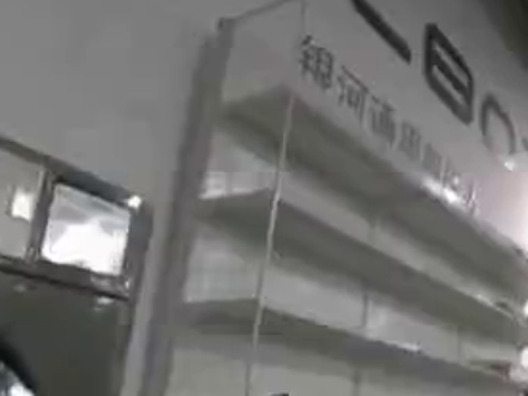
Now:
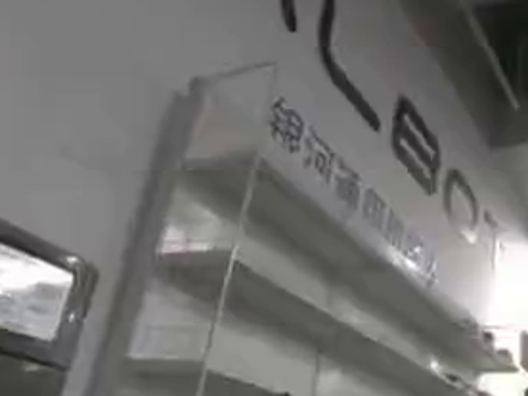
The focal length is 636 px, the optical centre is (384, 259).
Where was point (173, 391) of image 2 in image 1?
[229, 331]
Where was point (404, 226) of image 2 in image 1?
[441, 157]
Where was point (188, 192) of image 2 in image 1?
[227, 135]
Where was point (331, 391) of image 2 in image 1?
[381, 322]
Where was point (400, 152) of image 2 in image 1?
[433, 81]
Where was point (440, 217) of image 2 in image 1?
[478, 145]
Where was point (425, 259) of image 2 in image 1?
[465, 189]
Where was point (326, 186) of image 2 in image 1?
[361, 121]
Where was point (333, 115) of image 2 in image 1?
[363, 48]
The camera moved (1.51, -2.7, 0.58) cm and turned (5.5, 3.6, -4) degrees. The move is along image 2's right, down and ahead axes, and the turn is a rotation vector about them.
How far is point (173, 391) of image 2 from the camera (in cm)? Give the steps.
Same point in image 1: (229, 331)
Lens distortion: small
Without the rotation = (229, 331) rotated by (-5.5, -3.6, 4) degrees = (176, 383)
Disparity in y = 383 - 391 = -8 px, too small to triangulate
Estimated depth: about 190.4 cm
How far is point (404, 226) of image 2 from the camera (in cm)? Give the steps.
Same point in image 1: (441, 157)
Lens distortion: small
Without the rotation = (441, 157) rotated by (-5.5, -3.6, 4) degrees = (405, 222)
Disparity in y = 222 - 226 = -4 px, too small to triangulate
Estimated depth: about 380.6 cm
